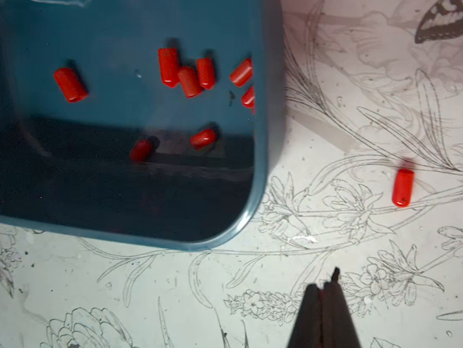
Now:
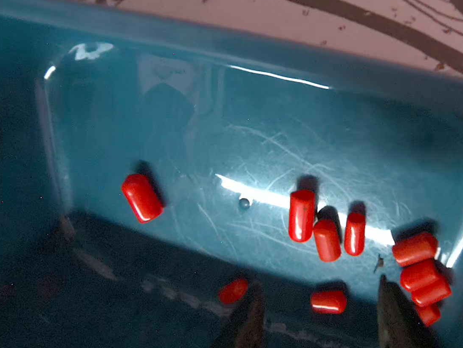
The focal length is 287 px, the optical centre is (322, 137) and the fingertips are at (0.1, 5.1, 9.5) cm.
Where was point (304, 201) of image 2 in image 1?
[169, 53]
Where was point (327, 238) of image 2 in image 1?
[186, 76]
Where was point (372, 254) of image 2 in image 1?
[224, 90]
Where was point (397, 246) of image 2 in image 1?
[233, 73]
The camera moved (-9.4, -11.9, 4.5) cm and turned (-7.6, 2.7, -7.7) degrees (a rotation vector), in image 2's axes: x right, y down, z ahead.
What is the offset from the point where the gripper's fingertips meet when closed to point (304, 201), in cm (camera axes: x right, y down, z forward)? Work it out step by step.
Match in image 1: (169, 53)
Lens distortion: small
With the camera's turn undone = (169, 53) rotated by (7.6, -2.7, 7.7) degrees = (159, -16)
Shift in y = -16 - 201 = -217 px
Pixels from centre = -16 - 137 = -153 px
Depth = (focal length · move down - pixels from centre · move ahead) / shift = (287 · (-11.9) - (-153) · 4.5) / (-217) = (-3415.3 - (-688.5)) / (-217) = -2726.8 / (-217) = 12.6 cm
Right of the camera ≈ -0.8 cm
Down from the camera ≈ 2.6 cm
Offset = (right, down, depth) - fingertips = (-0.8, 2.6, 12.6) - (0.1, 5.1, 9.5) = (-0.9, -2.5, 3.1) cm
Between the fingers? no
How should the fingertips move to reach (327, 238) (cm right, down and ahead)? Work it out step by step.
Match in image 1: (186, 76)
Lens distortion: small
With the camera's turn undone = (186, 76) rotated by (7.6, -2.7, 7.7) degrees = (176, 13)
Shift in y = 13 - 238 = -225 px
Pixels from centre = 13 - 137 = -124 px
Depth = (focal length · move down - pixels from centre · move ahead) / shift = (287 · (-11.9) - (-124) · 4.5) / (-225) = (-3415.3 - (-558)) / (-225) = -2857.3 / (-225) = 12.7 cm
Right of the camera ≈ 0.2 cm
Down from the camera ≈ 4.2 cm
Offset = (right, down, depth) - fingertips = (0.2, 4.2, 12.7) - (0.1, 5.1, 9.5) = (0.1, -0.9, 3.2) cm
Between the fingers? no
